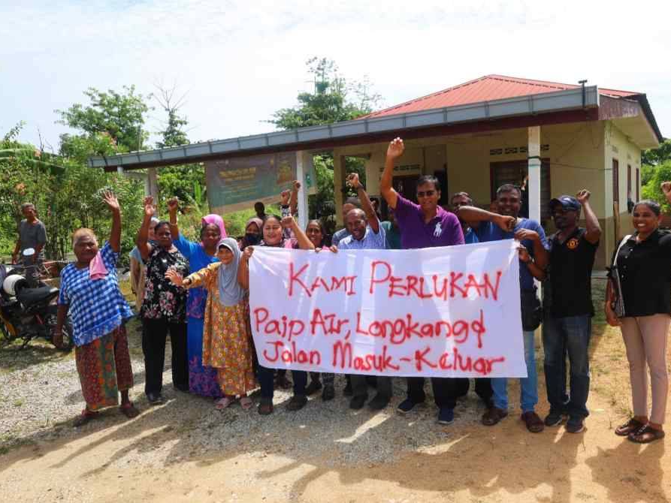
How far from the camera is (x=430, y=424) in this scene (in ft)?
12.7

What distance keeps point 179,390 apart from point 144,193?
357 inches

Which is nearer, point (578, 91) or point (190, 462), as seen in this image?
point (190, 462)

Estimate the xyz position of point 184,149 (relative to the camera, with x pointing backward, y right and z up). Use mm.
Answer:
(-9809, -2825, 1921)

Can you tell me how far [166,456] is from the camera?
368 centimetres

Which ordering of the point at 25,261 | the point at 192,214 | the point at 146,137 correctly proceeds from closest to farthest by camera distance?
the point at 25,261, the point at 192,214, the point at 146,137

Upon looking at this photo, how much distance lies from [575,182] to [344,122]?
514 cm

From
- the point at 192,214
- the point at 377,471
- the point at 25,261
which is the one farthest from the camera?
the point at 192,214

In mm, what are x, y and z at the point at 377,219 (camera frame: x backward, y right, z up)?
(-4258, 346, 262)

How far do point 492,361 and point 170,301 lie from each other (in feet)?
8.94

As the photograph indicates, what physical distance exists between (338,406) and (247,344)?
0.92 meters

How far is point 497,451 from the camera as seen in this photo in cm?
340

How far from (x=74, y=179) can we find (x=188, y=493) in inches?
426

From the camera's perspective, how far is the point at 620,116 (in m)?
6.85

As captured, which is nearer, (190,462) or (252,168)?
(190,462)

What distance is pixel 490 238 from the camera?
378cm

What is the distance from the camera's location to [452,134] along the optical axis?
23.0ft

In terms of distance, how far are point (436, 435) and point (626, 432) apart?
1.28 metres

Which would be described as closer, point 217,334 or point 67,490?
point 67,490

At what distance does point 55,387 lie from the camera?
216 inches

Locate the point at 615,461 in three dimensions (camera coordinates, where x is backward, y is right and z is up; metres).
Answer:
(-3.17, 1.73, -1.30)

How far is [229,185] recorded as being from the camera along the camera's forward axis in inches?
432

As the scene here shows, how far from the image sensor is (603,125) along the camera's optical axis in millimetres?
9764
